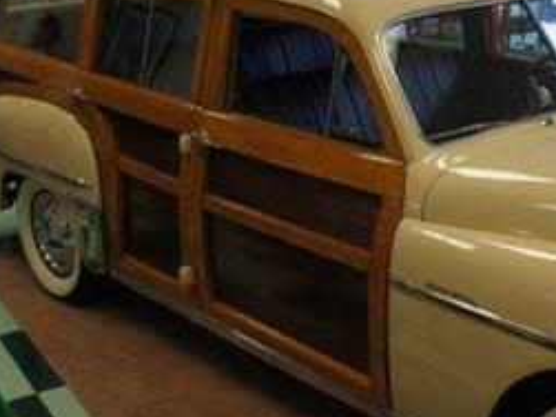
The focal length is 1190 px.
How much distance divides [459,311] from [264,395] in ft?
4.25

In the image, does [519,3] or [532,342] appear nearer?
[532,342]

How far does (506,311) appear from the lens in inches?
125

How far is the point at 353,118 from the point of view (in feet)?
12.2

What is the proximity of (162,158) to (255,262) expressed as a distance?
64 centimetres

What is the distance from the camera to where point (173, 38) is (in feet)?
14.7

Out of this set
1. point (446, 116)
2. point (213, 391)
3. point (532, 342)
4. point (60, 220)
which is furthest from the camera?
point (60, 220)

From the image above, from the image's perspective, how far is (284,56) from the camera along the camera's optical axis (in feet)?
13.5

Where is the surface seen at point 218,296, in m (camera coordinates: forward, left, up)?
(4.32, 0.21, -0.31)

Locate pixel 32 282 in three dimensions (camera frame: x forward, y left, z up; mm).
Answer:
(5589, 1101, -335)

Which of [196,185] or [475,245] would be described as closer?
[475,245]

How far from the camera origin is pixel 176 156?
4.38 meters

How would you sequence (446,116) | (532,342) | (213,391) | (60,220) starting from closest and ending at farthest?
1. (532,342)
2. (446,116)
3. (213,391)
4. (60,220)

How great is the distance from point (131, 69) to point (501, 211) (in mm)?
1863

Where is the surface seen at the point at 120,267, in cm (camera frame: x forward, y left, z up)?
(486, 62, -23)

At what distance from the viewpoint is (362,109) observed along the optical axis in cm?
369

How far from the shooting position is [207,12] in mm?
4220

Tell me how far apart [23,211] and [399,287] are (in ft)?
8.43

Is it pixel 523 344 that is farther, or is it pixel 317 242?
pixel 317 242

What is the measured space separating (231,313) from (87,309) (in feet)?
3.99

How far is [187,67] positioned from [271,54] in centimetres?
38

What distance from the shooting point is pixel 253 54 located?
4145 millimetres

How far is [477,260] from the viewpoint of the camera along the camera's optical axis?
3.25 m
